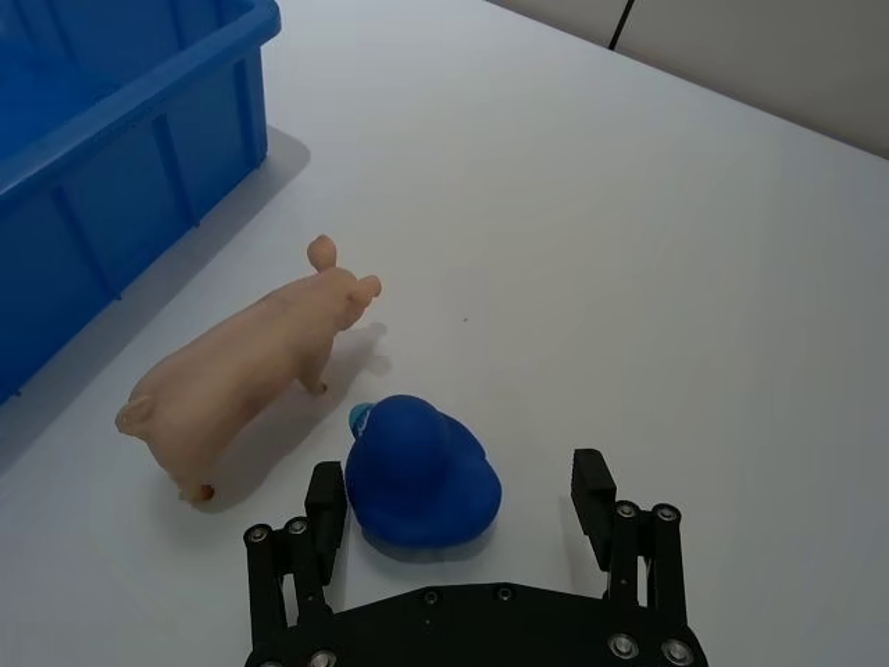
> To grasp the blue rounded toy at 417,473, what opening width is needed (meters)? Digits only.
0.048
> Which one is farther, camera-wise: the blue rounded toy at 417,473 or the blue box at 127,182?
blue box
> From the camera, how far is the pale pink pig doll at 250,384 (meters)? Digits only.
0.159
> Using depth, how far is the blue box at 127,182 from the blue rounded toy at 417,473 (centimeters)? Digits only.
14.4
